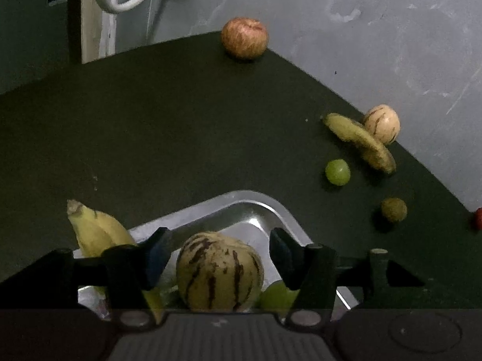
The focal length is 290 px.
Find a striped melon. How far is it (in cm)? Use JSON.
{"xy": [218, 269], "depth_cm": 14.0}
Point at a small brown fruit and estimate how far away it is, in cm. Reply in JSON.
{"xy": [244, 35], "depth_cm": 36.1}
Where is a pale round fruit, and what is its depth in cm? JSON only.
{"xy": [382, 122], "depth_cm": 32.3}
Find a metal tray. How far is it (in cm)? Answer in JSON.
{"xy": [247, 216], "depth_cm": 22.3}
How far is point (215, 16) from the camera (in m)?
0.500
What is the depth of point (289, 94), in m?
0.370
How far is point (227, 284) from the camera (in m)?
0.139
